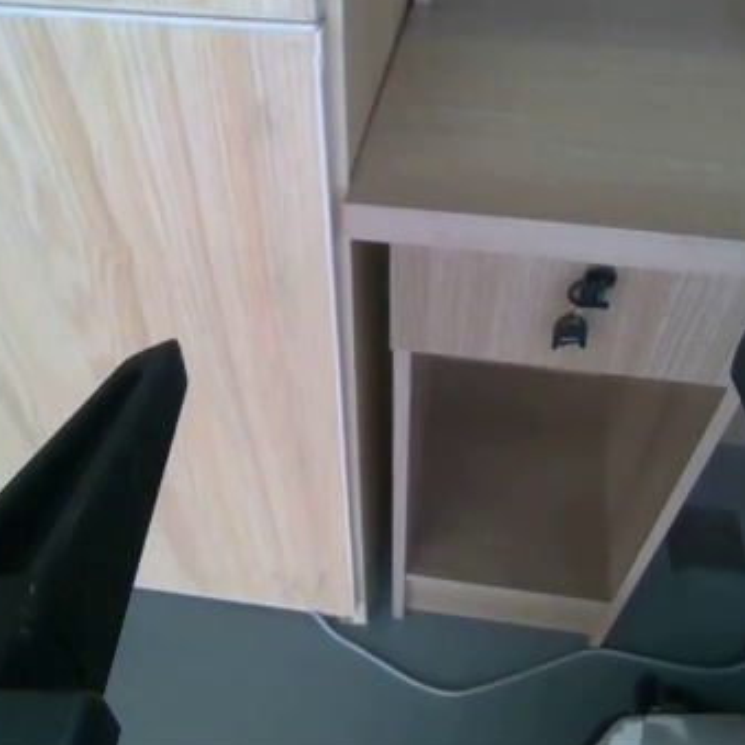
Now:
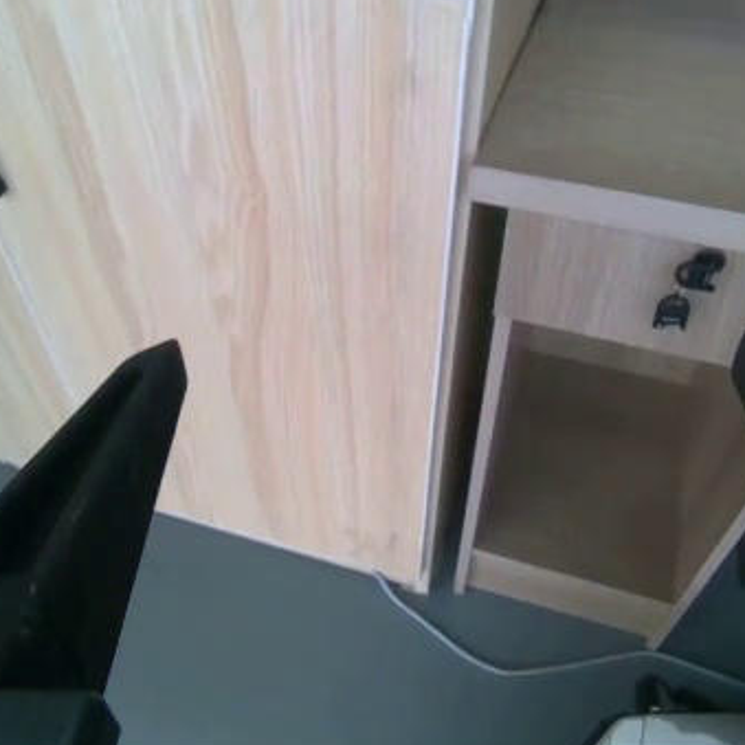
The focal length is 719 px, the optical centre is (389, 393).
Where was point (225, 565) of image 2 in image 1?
[151, 624]
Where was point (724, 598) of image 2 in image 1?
[658, 585]
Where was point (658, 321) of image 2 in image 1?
[557, 342]
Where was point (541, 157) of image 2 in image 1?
[417, 186]
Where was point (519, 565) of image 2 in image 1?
[454, 584]
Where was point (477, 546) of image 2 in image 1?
[410, 571]
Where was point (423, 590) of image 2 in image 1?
[361, 620]
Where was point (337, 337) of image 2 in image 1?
[230, 388]
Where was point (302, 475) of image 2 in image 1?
[217, 527]
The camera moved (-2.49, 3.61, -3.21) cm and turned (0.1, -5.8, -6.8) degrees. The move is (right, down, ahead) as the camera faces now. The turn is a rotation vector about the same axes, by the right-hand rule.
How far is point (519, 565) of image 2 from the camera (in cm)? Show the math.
Match in image 1: (454, 584)
Lens distortion: small
With the camera's turn undone = (454, 584) rotated by (-0.1, 5.8, 6.8) degrees = (505, 599)
Shift in y = 599 − 565 = 34 px
Pixels from centre = 599 − 393 = 206 px
Depth = (focal length × move down − pixels from centre × move ahead) ÷ shift = (719 × 3.61 − 206 × (-3.21)) ÷ 34 = (2595.59 − (-661.26)) ÷ 34 = 3256.85 ÷ 34 = 95.8 cm
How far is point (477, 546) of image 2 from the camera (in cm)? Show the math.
Match in image 1: (410, 571)
Lens distortion: small
With the camera's turn undone = (410, 571) rotated by (-0.1, 5.8, 6.8) degrees = (462, 579)
Shift in y = 579 − 546 = 33 px
Pixels from centre = 579 − 393 = 186 px
Depth = (focal length × move down − pixels from centre × move ahead) ÷ shift = (719 × 3.61 − 186 × (-3.21)) ÷ 33 = (2595.59 − (-597.06)) ÷ 33 = 3192.65 ÷ 33 = 96.7 cm
